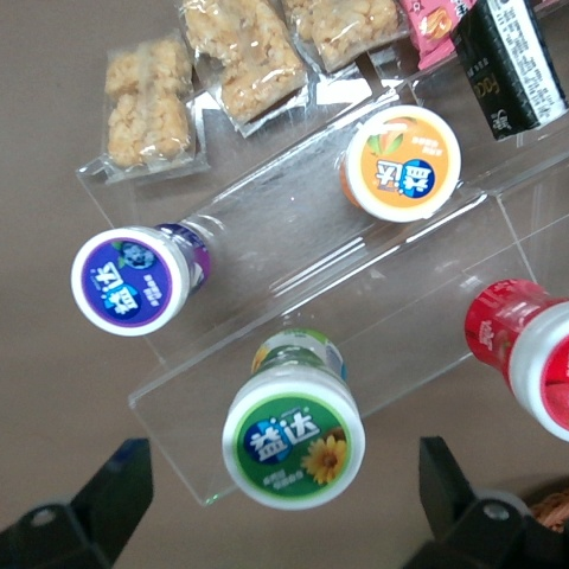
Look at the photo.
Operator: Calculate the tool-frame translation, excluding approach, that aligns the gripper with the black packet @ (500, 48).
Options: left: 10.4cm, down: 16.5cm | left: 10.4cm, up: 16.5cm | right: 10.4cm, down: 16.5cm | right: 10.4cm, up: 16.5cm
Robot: right: 10.4cm, up: 16.5cm
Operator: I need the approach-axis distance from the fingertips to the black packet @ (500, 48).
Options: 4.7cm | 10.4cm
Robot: 10.4cm
